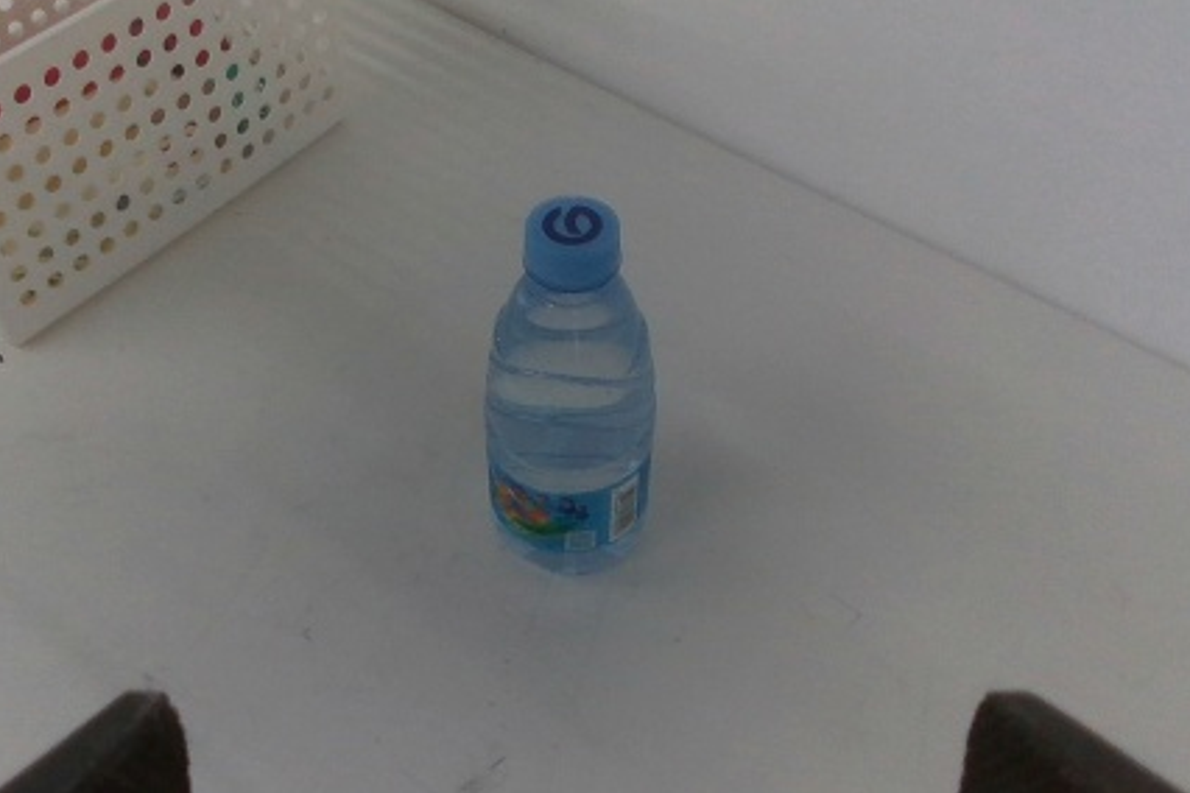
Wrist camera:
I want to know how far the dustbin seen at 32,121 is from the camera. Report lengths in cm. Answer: 53.9 centimetres.
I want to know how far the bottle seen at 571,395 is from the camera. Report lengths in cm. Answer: 44.0 centimetres.
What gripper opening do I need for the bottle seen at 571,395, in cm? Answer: 6.0 centimetres.
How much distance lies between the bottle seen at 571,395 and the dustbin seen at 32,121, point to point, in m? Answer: 0.273 metres.
